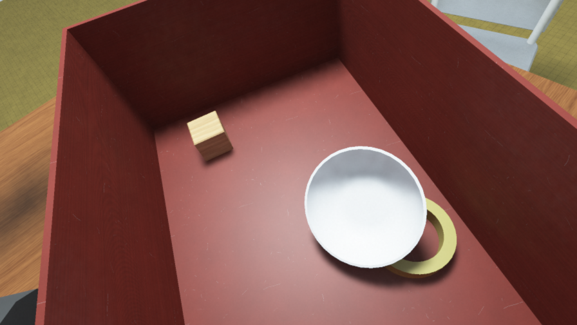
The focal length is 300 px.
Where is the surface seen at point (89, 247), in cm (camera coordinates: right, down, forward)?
(-17.9, 7.7, 27.5)

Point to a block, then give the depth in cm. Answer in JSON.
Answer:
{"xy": [209, 136], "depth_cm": 48.5}

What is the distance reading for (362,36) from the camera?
0.470 m

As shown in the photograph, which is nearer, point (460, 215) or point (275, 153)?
point (460, 215)

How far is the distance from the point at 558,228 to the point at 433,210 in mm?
139

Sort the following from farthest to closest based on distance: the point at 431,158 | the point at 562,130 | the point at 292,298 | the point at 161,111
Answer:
the point at 161,111 > the point at 431,158 > the point at 292,298 > the point at 562,130

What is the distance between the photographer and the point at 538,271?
30.6 cm

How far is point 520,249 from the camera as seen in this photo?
32.0 cm

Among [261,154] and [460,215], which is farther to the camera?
[261,154]

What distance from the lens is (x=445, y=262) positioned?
360 mm

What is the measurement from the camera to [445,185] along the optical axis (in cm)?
41.1

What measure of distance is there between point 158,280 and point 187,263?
0.066 meters

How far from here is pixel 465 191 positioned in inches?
14.64

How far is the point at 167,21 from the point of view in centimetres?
43.9

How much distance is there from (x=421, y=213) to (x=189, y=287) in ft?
1.034

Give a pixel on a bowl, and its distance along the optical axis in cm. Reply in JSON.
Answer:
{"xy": [365, 207], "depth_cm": 39.2}

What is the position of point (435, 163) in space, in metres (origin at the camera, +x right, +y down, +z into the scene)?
(0.200, 0.001, 0.413)

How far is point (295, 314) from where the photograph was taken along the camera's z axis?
0.378 meters

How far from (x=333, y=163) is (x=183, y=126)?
12.85 inches
